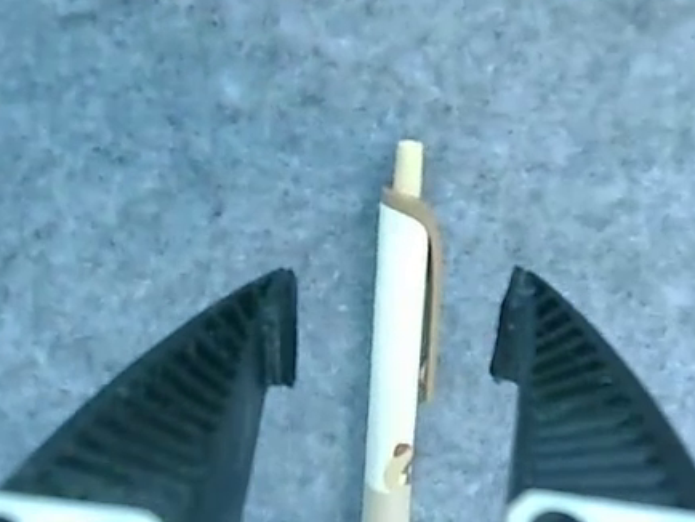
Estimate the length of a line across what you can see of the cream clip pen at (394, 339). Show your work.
Real span ≈ 1.4 cm
Edges: (371, 338), (435, 342)
Apparent span = √((435 - 371)² + (342 - 338)²) = 64 px
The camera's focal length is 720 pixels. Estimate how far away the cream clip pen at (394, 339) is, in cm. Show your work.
Distance = focal length × real span / apparent span = 720 × 1.4 / 64 = 15.7 cm
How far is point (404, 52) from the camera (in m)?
0.149
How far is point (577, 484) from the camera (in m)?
0.080
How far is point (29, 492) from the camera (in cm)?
7.8
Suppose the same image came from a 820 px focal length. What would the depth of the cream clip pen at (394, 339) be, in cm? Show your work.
Distance = focal length × real span / apparent span = 820 × 1.4 / 64 = 17.9 cm
